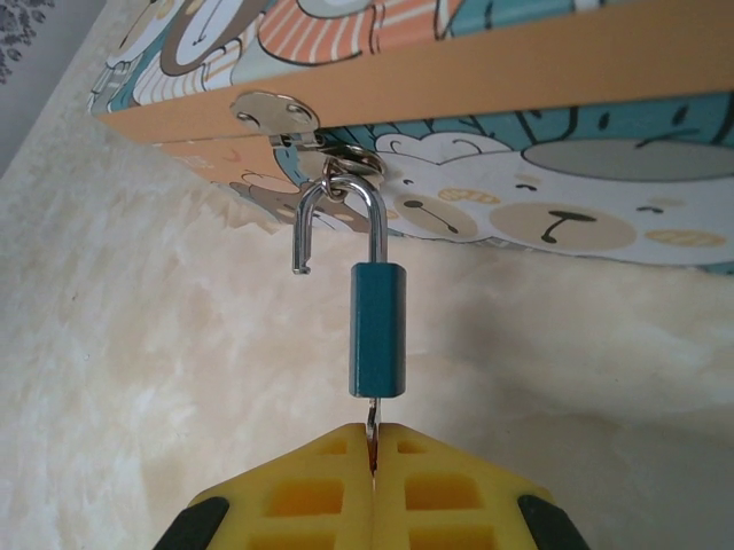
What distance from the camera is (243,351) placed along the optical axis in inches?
6.48

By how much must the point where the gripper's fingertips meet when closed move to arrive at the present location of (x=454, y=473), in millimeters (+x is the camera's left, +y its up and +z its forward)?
(-13, 5, -23)

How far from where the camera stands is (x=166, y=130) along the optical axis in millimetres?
117

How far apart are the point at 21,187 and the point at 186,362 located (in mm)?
414

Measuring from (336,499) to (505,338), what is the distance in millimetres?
59

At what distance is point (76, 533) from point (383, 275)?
187 mm

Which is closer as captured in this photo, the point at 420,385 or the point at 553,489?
the point at 553,489

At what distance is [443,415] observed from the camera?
0.11 m

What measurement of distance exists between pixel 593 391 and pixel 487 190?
4.8cm

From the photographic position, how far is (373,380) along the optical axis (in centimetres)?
8.0

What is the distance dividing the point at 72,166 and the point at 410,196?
383mm

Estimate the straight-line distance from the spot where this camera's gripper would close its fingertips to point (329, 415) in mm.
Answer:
41

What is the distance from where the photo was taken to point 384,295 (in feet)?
0.27

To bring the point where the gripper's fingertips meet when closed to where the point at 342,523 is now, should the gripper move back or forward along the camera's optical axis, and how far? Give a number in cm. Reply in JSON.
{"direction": "back", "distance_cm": 3.5}

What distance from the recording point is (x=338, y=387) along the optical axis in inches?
5.27

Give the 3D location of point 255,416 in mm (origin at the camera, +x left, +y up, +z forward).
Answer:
(37, -45, 149)

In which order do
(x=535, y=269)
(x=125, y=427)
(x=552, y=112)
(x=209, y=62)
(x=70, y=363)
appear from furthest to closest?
(x=70, y=363) → (x=125, y=427) → (x=535, y=269) → (x=209, y=62) → (x=552, y=112)

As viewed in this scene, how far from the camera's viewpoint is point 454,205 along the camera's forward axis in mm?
105

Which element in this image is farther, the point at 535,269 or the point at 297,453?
the point at 535,269

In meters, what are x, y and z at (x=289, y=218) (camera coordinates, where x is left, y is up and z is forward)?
(0.029, 0.023, 0.166)

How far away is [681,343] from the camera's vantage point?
90 millimetres

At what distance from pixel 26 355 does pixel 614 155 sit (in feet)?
1.10

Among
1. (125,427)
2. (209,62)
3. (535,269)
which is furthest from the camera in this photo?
(125,427)

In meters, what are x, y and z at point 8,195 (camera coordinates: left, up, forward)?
(0.381, 0.090, 0.474)

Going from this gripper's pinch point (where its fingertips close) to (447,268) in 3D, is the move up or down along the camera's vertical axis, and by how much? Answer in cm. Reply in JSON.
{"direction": "up", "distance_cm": 3.8}

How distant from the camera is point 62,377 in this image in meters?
0.24

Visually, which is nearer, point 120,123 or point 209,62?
point 209,62
